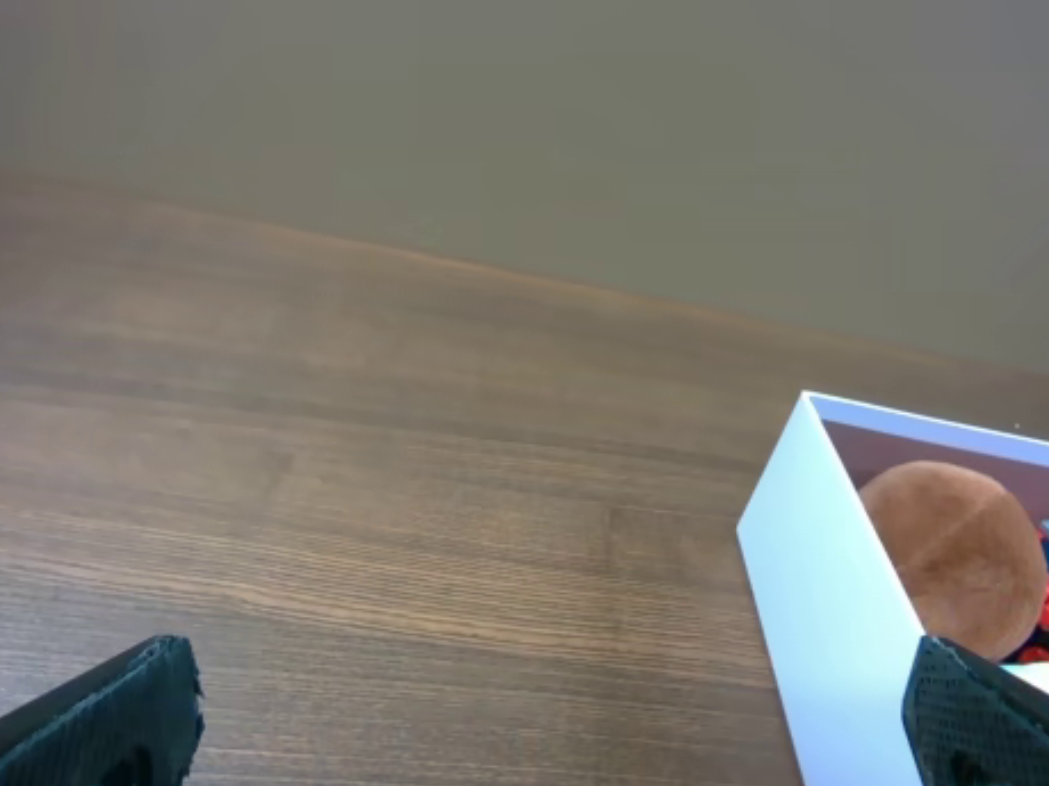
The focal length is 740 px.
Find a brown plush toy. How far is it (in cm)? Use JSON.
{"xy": [952, 522], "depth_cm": 31.6}
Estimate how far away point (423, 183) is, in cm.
58.5
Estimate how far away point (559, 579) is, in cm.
34.3
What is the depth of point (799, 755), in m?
0.289
